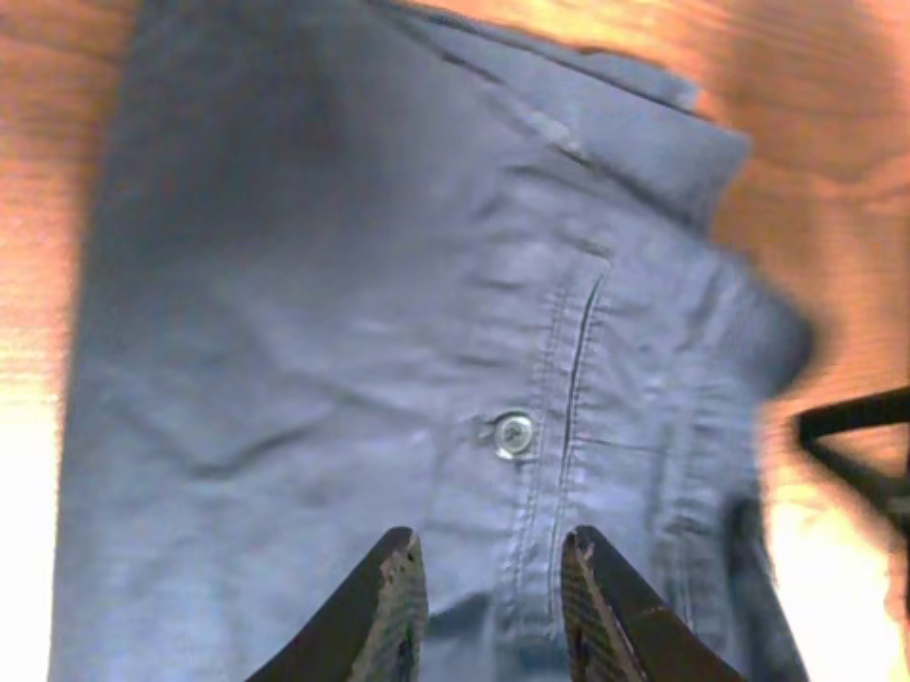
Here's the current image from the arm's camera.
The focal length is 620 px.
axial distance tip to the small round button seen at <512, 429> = 14.2 centimetres.
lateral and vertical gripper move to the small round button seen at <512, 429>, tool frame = Right by 0.8 centimetres, down by 7.2 centimetres.
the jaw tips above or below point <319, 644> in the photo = Above.
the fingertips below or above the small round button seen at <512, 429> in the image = Below.
